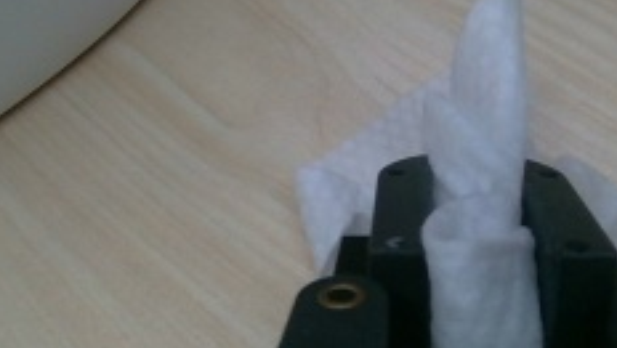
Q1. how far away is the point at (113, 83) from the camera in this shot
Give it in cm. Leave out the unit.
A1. 15.0

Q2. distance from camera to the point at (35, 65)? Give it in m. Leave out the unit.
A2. 0.145

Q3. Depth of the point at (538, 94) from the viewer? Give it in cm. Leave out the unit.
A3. 12.4

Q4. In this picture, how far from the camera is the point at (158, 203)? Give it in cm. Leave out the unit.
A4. 13.1

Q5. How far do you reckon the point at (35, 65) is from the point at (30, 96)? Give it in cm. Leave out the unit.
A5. 1.1

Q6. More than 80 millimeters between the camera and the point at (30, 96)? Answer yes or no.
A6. yes

